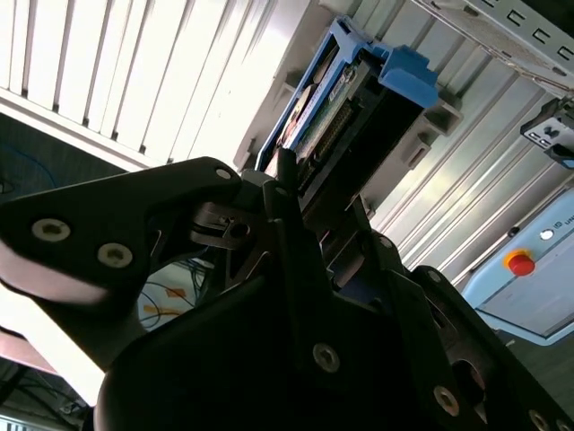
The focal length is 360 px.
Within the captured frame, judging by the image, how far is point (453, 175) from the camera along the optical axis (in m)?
0.47

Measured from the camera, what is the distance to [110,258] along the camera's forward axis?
2.73 inches

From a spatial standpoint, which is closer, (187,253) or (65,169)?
(187,253)

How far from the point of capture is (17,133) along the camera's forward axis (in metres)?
1.36

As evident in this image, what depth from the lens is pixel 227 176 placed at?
0.11 metres

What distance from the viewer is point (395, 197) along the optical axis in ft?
1.62

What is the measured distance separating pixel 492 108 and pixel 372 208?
0.19 m

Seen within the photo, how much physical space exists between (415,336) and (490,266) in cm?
49.6

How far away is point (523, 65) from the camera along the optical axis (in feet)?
1.05

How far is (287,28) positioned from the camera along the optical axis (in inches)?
15.37

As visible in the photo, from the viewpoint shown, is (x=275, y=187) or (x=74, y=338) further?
(x=275, y=187)

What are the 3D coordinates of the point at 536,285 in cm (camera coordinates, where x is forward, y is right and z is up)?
(52.1, 37.2, -10.6)

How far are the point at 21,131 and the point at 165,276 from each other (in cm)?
79.3

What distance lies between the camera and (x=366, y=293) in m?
0.11

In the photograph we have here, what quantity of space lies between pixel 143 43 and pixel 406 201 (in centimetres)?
39.1

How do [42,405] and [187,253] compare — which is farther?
[42,405]

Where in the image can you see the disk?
(350, 100)

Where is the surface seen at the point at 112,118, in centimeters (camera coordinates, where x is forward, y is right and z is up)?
(46.2, -22.7, 12.4)
